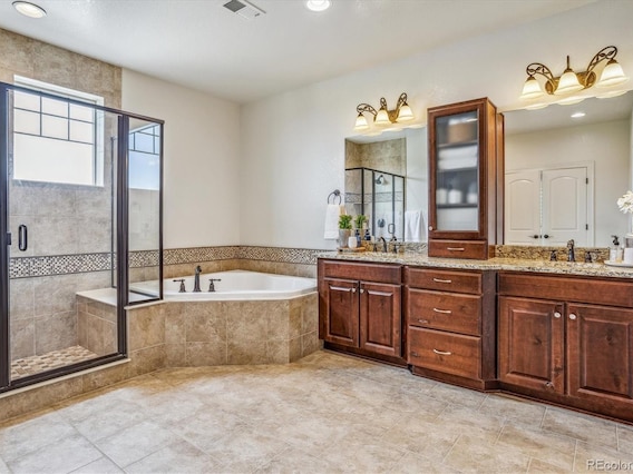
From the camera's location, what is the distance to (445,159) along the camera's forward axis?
10.7 ft

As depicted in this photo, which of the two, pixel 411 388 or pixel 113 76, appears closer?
pixel 411 388

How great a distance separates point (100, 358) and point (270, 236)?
2201 millimetres

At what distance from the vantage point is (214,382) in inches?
115

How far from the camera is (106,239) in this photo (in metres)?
3.33

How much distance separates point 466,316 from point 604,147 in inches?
59.6

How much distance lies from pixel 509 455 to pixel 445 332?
970 mm

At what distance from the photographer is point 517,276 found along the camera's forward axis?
2658 millimetres

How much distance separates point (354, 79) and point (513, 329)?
2689 millimetres

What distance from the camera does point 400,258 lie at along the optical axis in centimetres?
320

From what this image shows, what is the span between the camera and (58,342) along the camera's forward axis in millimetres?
3166

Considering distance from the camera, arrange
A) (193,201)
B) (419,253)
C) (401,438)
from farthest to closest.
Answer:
(193,201) → (419,253) → (401,438)

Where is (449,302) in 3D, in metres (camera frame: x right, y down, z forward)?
(0.96, 0.47, 2.87)

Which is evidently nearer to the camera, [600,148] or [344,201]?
[600,148]

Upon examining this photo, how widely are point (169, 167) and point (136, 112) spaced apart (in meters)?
0.61

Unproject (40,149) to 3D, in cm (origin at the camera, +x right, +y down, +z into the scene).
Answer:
(-228, -72, 317)

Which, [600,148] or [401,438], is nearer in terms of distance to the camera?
[401,438]

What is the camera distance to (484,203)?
3.03 m

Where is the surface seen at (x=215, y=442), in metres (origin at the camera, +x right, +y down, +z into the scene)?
(-0.54, 1.11, 2.10)

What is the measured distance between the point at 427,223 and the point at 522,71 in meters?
1.36

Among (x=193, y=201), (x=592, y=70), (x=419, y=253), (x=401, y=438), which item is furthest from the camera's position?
(x=193, y=201)

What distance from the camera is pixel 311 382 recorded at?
2.95 m

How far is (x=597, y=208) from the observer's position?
281 cm
